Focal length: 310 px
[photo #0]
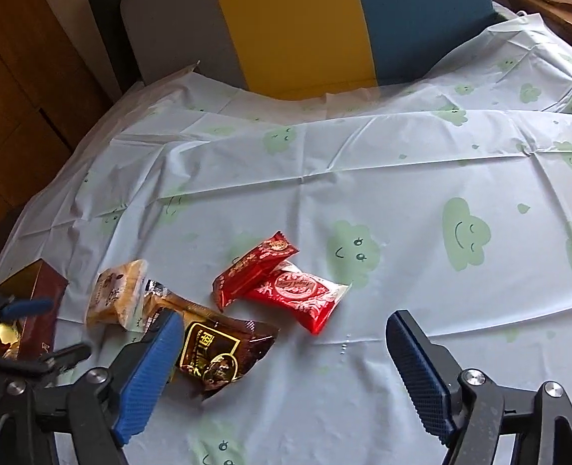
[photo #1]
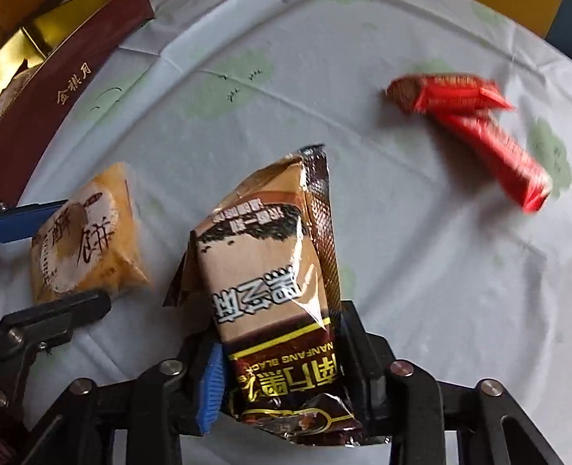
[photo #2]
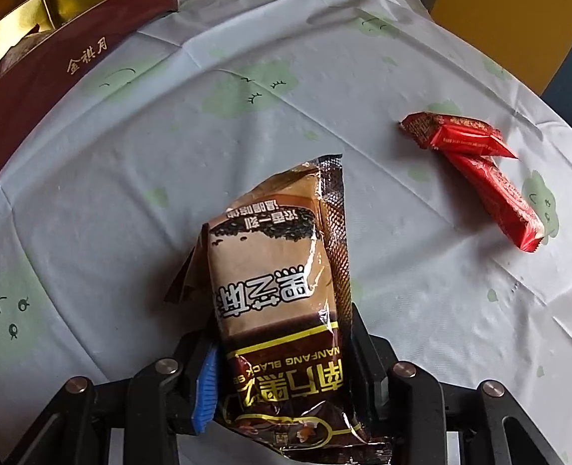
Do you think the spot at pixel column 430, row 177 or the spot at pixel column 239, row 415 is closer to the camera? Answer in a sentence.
It's the spot at pixel column 239, row 415.

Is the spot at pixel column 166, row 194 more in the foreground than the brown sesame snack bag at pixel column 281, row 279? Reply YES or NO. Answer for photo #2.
NO.

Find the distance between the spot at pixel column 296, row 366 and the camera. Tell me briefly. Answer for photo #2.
About 8.4 centimeters from the camera.

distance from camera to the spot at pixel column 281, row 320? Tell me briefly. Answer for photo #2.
Close to 8.8 centimeters.

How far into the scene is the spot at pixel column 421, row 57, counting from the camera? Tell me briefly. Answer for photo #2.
About 22.2 centimeters from the camera.

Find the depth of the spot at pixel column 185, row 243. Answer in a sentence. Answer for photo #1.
I'd say 14.1 centimeters.

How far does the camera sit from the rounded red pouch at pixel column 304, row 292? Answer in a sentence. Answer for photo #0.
The camera is 22.0 centimeters from the rounded red pouch at pixel column 304, row 292.

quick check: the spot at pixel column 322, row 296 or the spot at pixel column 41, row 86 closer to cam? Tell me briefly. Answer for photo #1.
Looks like the spot at pixel column 322, row 296.

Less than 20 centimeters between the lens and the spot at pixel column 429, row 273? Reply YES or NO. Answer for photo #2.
YES.

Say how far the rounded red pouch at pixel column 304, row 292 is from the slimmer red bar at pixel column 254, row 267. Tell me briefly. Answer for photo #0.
Just about 4.6 centimeters.

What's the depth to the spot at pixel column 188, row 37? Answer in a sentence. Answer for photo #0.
The spot at pixel column 188, row 37 sits about 76.3 centimeters away.

